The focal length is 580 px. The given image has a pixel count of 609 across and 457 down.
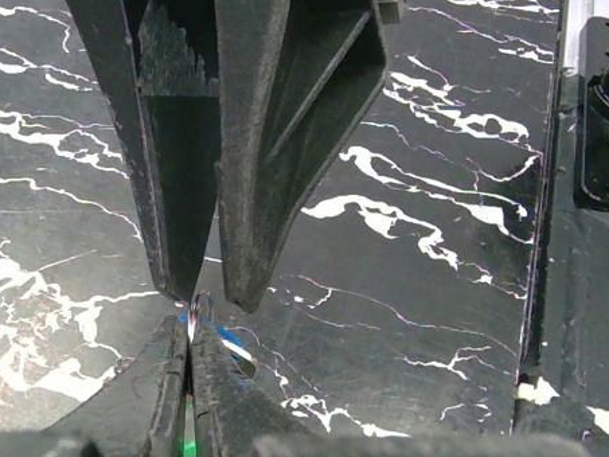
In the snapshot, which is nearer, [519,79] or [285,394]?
[285,394]

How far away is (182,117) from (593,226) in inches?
11.10

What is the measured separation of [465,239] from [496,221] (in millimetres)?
25

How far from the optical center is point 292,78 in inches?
5.64

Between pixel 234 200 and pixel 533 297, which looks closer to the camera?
pixel 234 200

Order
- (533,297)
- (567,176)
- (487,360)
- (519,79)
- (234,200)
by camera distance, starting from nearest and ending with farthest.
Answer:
1. (234,200)
2. (487,360)
3. (533,297)
4. (567,176)
5. (519,79)

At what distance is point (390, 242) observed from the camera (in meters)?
0.318

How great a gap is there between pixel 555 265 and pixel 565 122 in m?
0.120

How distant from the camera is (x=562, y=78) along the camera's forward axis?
0.437m

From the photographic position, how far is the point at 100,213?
11.78 inches

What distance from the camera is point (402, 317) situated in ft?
0.947

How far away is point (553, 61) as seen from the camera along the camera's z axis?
45.0 centimetres

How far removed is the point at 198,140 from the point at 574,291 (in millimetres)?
242

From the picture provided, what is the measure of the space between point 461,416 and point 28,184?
247mm

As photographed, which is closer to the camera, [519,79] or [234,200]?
[234,200]

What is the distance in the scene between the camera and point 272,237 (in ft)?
0.483

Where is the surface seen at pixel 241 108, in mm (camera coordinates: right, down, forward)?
(-14, -25, 123)

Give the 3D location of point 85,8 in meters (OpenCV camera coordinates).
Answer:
(-0.049, -0.049, 0.126)

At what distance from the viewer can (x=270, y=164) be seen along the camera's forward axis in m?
0.140

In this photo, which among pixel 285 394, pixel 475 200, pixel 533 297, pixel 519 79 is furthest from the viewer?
pixel 519 79

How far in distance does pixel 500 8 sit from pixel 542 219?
0.221 m

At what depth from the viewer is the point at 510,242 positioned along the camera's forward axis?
1.088ft

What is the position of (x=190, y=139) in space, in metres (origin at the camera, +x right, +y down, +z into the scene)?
(-0.029, -0.023, 0.146)
